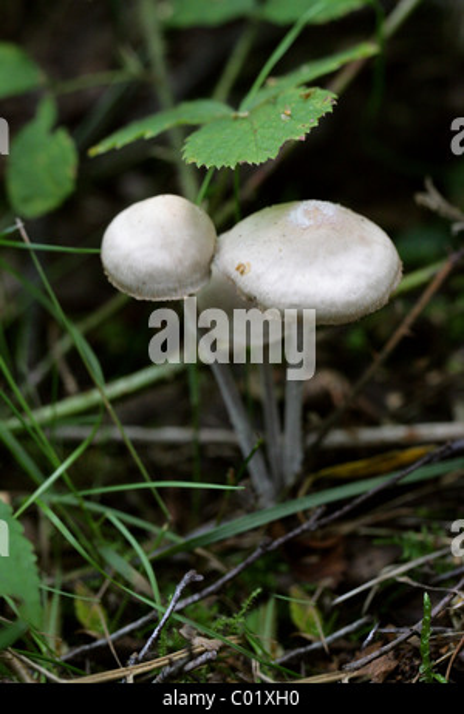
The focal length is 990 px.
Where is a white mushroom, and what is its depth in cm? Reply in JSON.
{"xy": [308, 277], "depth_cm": 21.2}
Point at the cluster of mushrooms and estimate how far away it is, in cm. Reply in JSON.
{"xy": [255, 278], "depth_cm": 21.6}
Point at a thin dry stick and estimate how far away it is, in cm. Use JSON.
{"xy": [167, 614], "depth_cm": 21.6}
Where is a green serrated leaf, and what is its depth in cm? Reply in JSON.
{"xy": [259, 129], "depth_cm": 22.5}
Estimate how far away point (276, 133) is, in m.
0.22
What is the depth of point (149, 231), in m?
0.22
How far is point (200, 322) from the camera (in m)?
0.26
